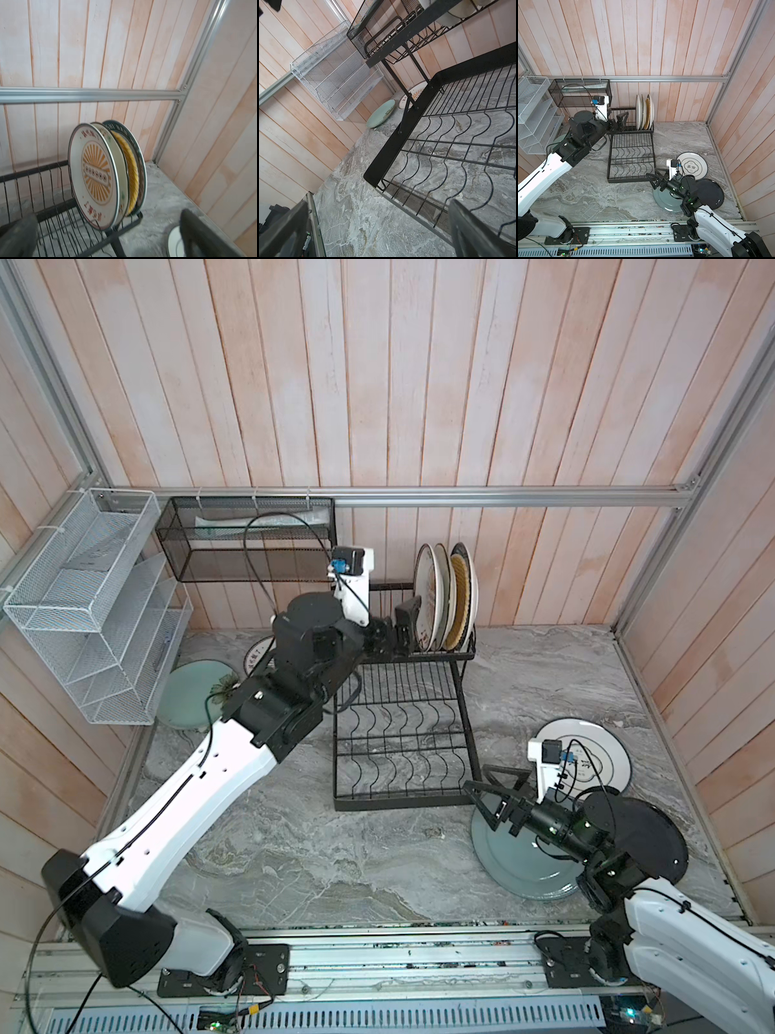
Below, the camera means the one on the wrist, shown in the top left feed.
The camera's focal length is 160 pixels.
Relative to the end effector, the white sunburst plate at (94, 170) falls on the left.
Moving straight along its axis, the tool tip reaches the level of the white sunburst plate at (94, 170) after 197 millimetres.
